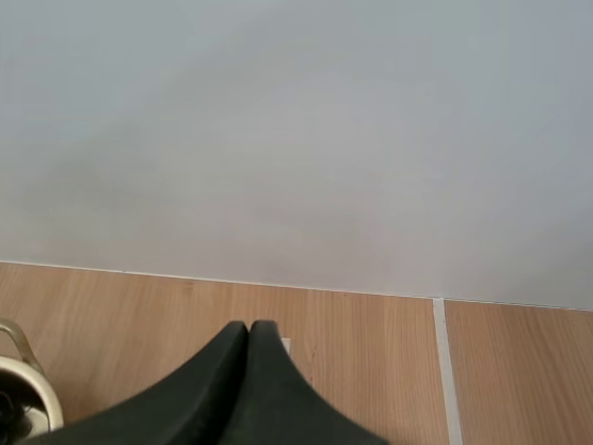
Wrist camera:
Operator: For this image, determine the depth of the point at (577, 345).
(a) 9.3 inches (b) 16.7 inches (c) 30.2 inches
Robot: b
Operator: Measure the straight-line distance from the point at (373, 224) to the point at (370, 234).
Robot: 0.6 inches
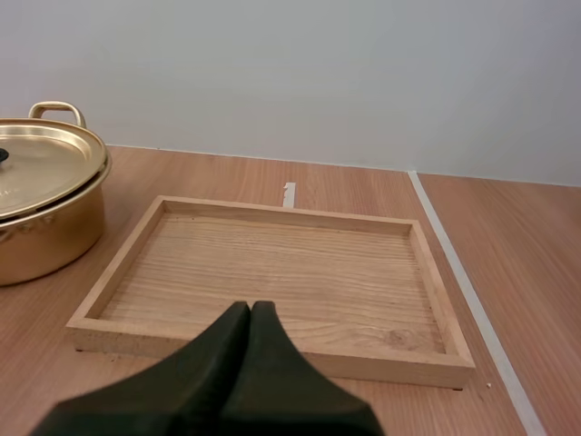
Operator: For this image, determine the depth of the point at (424, 211).
(a) 23.6 inches (b) 16.0 inches
Robot: b
Operator: Measure the straight-line distance from the point at (474, 323) to the point at (225, 192).
(a) 5.4 inches (b) 11.1 inches
Robot: b
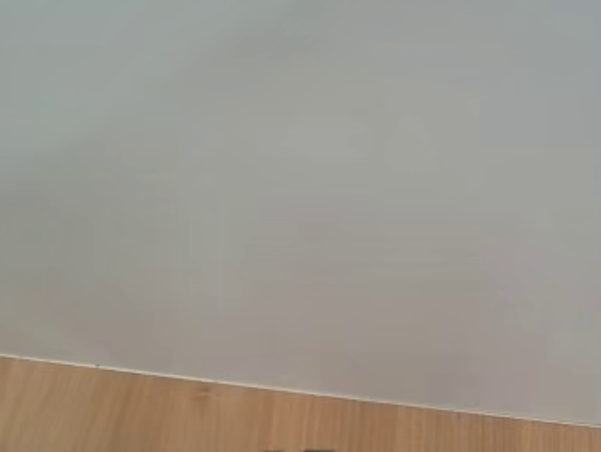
Operator: For this image, determine the depth of the point at (340, 34).
(a) 18.8 inches (b) 9.4 inches (c) 4.7 inches
Robot: b
Operator: Measure the straight-line distance from the point at (235, 295) to the point at (90, 370).
(a) 6.4 inches (b) 3.6 inches (c) 11.1 inches
Robot: a
